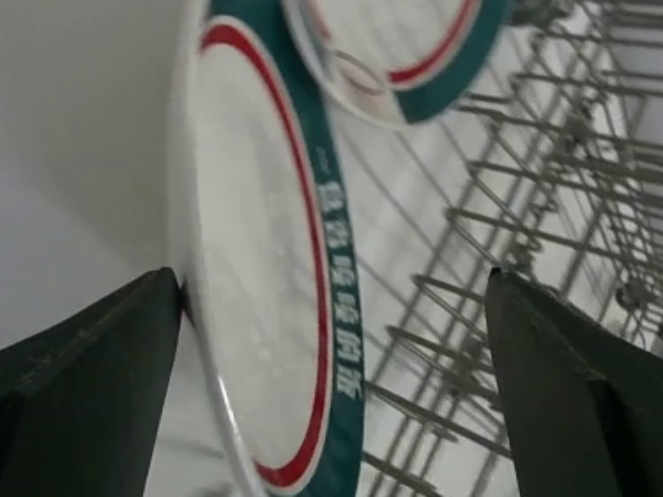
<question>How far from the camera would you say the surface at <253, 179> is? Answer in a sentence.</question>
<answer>The surface at <253, 179> has a depth from the camera of 10.9 in.</answer>
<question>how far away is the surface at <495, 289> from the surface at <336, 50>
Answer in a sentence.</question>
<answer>Measured in 3D, the distance from the surface at <336, 50> to the surface at <495, 289> is 7.7 in.</answer>
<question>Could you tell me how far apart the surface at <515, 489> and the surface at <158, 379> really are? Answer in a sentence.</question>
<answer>The direct distance between the surface at <515, 489> and the surface at <158, 379> works out to 23.7 in.</answer>
